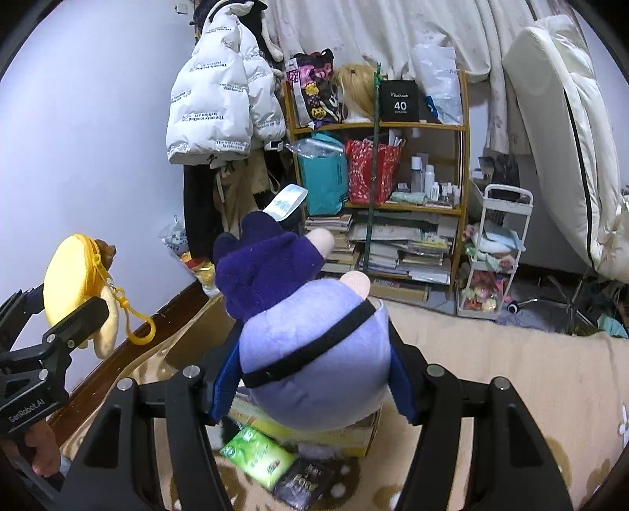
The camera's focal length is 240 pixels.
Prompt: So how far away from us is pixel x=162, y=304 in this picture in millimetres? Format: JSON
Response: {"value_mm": 1090}

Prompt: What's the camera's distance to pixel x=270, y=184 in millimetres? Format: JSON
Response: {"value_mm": 1072}

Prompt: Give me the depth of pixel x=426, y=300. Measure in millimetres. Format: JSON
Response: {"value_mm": 1021}

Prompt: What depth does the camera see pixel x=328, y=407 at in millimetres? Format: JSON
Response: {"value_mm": 80}

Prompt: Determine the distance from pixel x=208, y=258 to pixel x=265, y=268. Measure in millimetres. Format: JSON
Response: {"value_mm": 1044}

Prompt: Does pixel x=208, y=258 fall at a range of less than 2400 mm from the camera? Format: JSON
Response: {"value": true}

